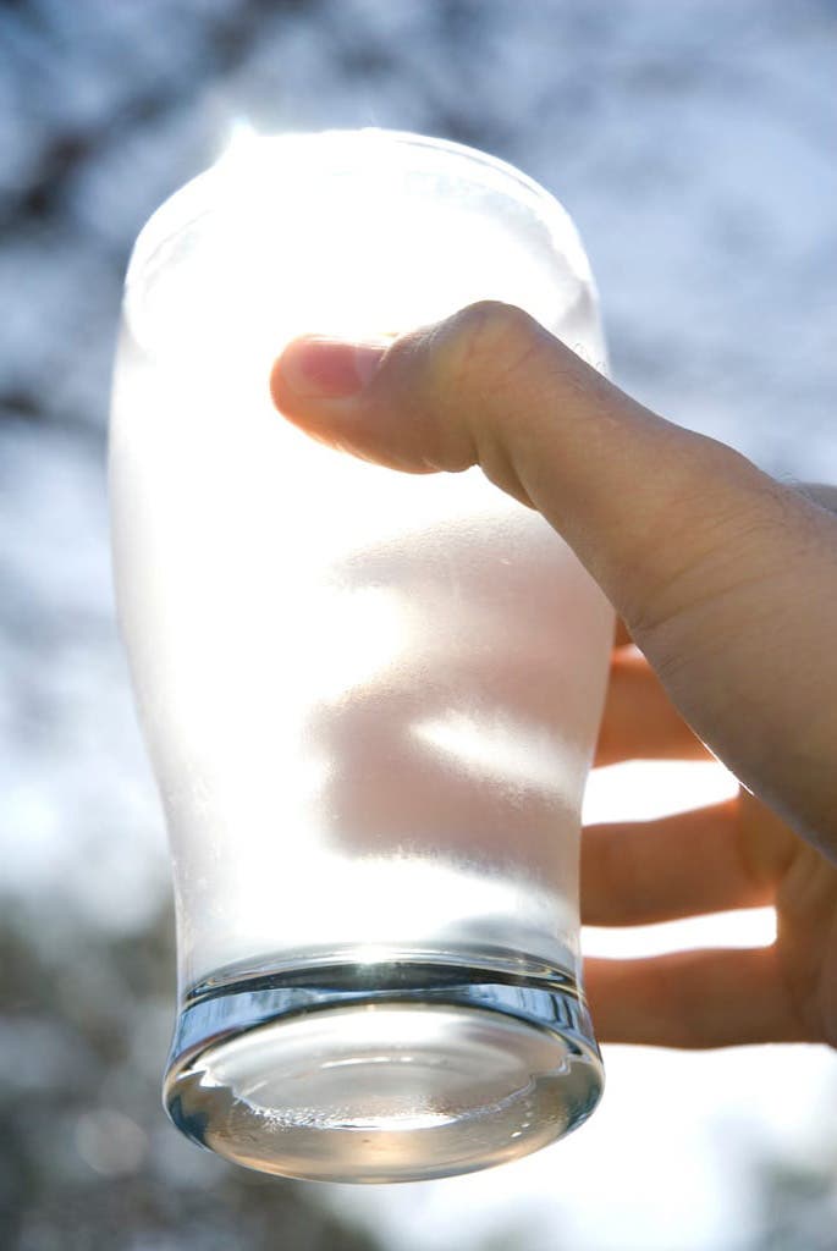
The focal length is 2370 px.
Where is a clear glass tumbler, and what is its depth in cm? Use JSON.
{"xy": [358, 679], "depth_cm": 32.6}
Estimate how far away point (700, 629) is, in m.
0.32
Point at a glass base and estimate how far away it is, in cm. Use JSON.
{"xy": [381, 1069], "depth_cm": 32.5}
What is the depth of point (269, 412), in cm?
33.1
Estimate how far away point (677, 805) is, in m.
0.46
